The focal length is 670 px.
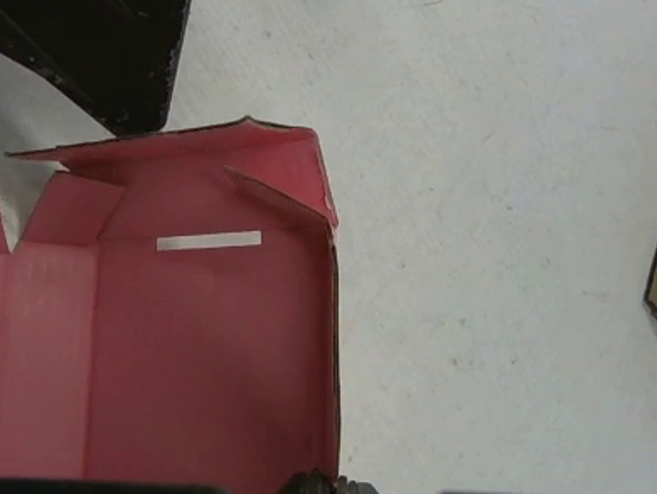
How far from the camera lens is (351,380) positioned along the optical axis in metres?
0.25

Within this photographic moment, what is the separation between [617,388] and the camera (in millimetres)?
354

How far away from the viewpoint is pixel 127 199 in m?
0.17

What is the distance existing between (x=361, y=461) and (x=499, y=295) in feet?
0.34

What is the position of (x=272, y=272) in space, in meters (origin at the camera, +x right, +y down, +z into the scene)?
(-0.013, 0.006, 0.151)

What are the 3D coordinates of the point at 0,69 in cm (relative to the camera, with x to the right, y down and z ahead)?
(-9.2, -5.0, 18.3)

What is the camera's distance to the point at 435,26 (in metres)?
0.29

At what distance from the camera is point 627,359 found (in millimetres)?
362

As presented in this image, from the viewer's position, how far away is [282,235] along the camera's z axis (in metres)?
0.15

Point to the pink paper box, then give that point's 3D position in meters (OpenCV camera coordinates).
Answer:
(164,344), at (-0.040, 0.024, 0.165)

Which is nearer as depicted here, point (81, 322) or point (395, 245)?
point (81, 322)

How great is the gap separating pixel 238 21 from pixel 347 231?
3.41 inches

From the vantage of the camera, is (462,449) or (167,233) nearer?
(167,233)

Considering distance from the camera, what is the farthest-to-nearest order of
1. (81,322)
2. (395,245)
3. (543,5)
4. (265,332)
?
1. (543,5)
2. (395,245)
3. (81,322)
4. (265,332)

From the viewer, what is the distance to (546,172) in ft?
1.09

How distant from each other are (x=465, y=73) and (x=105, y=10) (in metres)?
0.21

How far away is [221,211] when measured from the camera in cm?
15.7

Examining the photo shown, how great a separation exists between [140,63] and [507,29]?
0.788 feet
